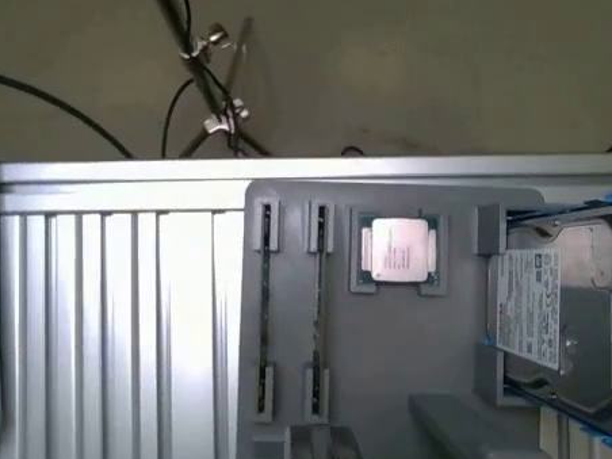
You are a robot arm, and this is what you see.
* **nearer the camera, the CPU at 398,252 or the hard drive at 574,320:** the hard drive
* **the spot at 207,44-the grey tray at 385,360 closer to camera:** the grey tray at 385,360
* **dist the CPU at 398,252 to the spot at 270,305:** 9 cm
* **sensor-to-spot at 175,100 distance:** 122 cm
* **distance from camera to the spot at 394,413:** 36 cm
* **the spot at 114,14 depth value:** 124 cm
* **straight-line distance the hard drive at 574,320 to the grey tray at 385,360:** 14 cm
